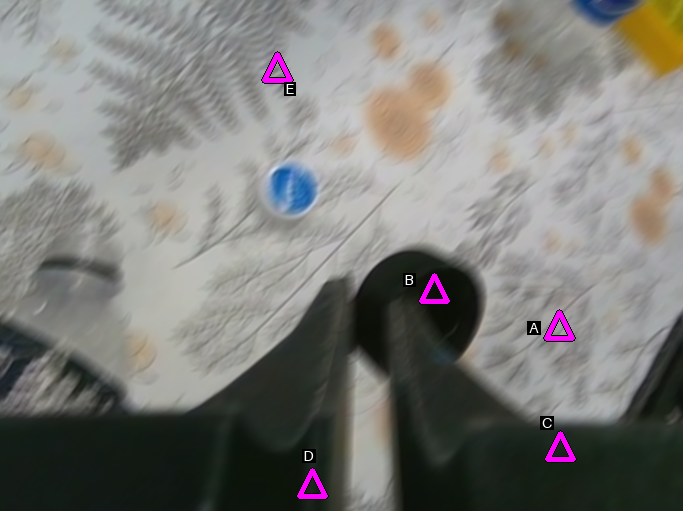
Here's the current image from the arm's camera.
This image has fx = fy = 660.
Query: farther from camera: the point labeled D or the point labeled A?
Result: The point labeled A is farther.
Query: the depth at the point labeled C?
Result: 0.033 m.
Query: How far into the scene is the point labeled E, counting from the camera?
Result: 0.357 m.
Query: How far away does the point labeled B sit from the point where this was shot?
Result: About 0.141 m.
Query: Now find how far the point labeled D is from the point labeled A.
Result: I'd say 0.363 m.
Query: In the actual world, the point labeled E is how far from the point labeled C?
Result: Somewhere around 0.347 m.
